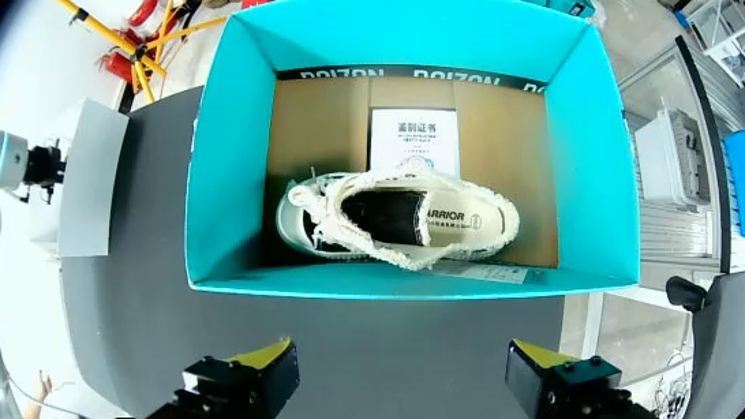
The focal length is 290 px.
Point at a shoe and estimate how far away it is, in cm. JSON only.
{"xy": [410, 214], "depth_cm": 27.4}
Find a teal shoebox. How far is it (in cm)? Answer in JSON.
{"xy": [270, 42], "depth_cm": 25.6}
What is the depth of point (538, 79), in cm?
31.7
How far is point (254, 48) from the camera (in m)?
0.253
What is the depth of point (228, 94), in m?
0.228
